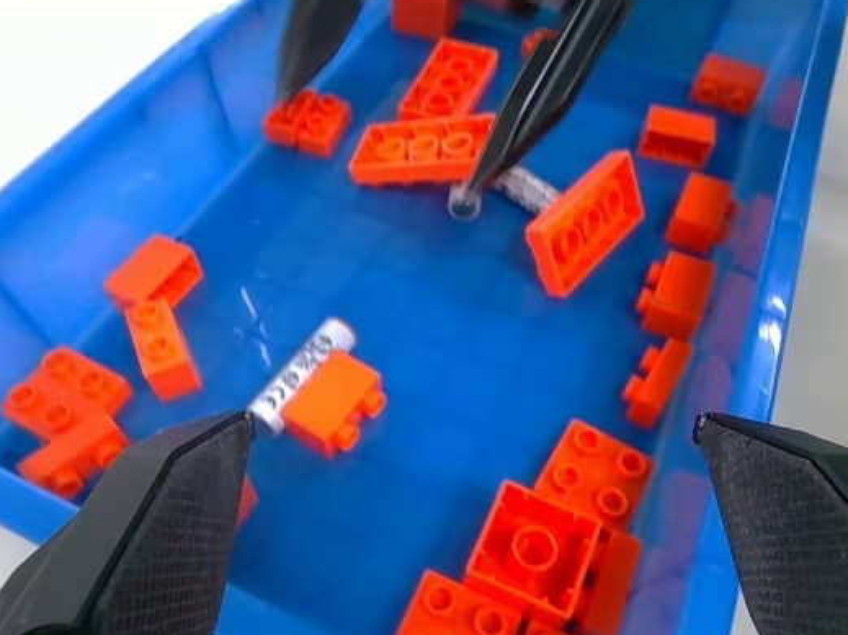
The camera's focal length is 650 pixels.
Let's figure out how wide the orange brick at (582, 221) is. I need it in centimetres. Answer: It measures about 3.1cm.
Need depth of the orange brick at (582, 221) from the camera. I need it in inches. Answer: The camera is 9.8in from the orange brick at (582, 221).
